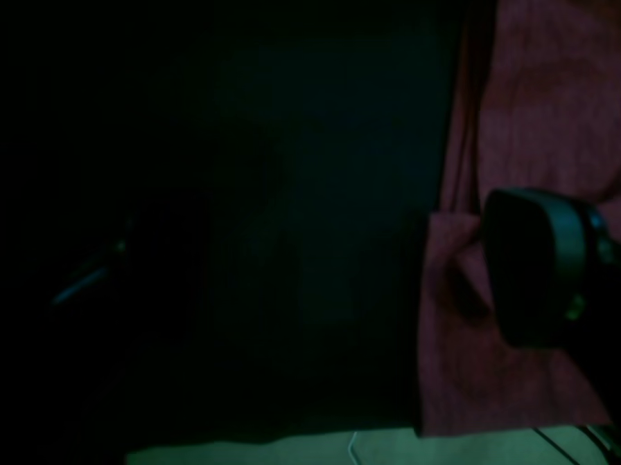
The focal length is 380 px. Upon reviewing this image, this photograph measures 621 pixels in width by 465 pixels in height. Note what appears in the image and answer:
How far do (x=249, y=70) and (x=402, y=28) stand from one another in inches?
2.77

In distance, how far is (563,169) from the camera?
0.16m

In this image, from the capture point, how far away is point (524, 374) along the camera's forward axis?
0.18 metres

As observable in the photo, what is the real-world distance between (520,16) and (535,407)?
182 millimetres

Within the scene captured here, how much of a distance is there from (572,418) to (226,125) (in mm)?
224

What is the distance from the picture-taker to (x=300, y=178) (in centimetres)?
17.6

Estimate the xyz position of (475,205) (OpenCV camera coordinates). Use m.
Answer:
(0.077, -0.013, 0.170)

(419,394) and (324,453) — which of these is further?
(324,453)

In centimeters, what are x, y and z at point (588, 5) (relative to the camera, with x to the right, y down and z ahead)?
(12.0, -9.9, 14.9)

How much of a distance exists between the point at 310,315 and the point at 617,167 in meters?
0.16

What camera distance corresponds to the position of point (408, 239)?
0.573ft

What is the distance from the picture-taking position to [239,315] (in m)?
0.19

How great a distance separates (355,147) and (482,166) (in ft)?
0.19

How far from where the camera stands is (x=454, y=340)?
177 mm

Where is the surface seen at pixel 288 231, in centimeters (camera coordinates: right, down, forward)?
(-1.0, -0.1, 18.0)

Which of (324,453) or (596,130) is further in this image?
(324,453)

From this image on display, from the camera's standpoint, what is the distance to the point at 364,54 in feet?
0.54

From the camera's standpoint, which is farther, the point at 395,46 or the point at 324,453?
the point at 324,453

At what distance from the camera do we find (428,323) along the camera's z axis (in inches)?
6.96

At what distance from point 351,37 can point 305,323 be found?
13.4 cm

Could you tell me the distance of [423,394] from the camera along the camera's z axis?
0.18m
